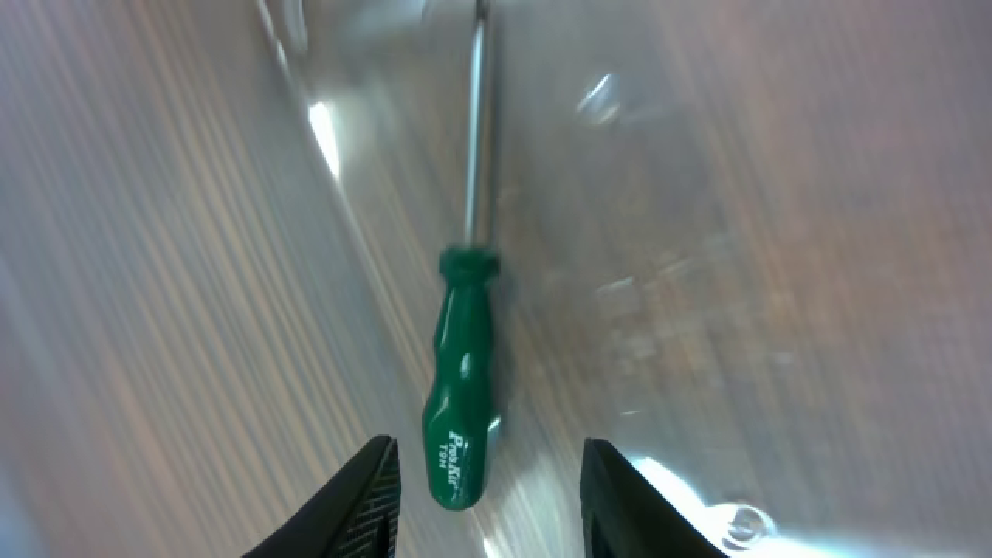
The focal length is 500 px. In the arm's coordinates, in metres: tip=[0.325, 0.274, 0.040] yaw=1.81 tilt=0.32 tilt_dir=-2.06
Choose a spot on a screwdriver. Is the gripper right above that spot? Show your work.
Screwdriver: at (459, 400)
Spot straight below the gripper: (534, 363)
Error right in the image ~ -0.017 m
Error up in the image ~ -0.005 m
Image right, in the arm's axes = (cos(yaw), sin(yaw)) = (cos(1.81), sin(1.81)) = (-0.237, 0.972)
Image up, in the arm's axes = (-sin(yaw), cos(yaw)) = (-0.972, -0.237)
Move = error right * image right + error up * image up = -0.017 * (-0.237, 0.972) + (-0.005) * (-0.972, -0.237) = (0.009, -0.015) m
Goal = tip + move = (0.325, 0.274) + (0.009, -0.015) = (0.334, 0.259) m
Length of the move = sqrt(0.009**2 + (-0.015)**2) = 0.017 m
Lined up (within 0.02 m)? 0.017 < 0.02, so yes
